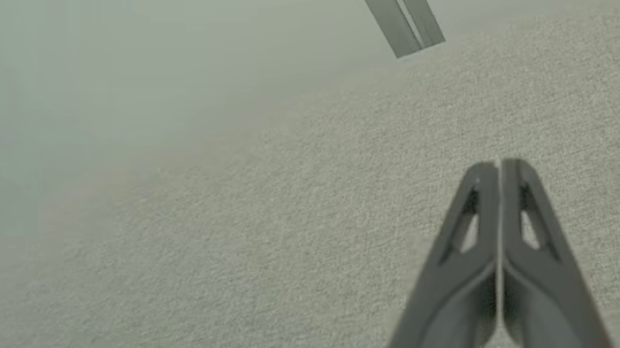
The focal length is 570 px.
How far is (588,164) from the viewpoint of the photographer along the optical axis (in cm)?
24.6

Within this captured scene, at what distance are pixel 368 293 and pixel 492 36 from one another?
0.829 feet

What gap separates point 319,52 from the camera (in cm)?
84.9

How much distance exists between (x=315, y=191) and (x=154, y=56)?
2.075 ft

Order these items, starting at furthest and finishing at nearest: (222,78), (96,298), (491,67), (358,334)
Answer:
(222,78), (96,298), (491,67), (358,334)

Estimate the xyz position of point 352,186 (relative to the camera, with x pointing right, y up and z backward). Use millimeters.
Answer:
(25, -8, -343)

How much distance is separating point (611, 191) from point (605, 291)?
5.1cm

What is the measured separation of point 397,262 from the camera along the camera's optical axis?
0.27 meters

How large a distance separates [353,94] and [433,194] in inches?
6.90

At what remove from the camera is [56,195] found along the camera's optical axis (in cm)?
66.0

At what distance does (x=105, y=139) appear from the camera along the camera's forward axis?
1046 mm

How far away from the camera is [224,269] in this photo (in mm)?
350

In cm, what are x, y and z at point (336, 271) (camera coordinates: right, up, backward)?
(1.4, -4.9, -29.4)

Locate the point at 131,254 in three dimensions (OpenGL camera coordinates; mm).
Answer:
(-114, -53, -430)

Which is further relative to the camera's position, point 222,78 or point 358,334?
point 222,78

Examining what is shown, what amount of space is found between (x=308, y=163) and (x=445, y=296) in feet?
1.06

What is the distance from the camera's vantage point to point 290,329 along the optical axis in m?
0.28

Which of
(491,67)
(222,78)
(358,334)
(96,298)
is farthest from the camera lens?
(222,78)

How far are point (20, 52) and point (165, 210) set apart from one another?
24.99 inches

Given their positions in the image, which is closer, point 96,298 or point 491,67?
point 491,67

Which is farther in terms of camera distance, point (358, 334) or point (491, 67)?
point (491, 67)

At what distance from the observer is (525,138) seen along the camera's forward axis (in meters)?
0.29

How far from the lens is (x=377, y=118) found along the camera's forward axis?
0.39m
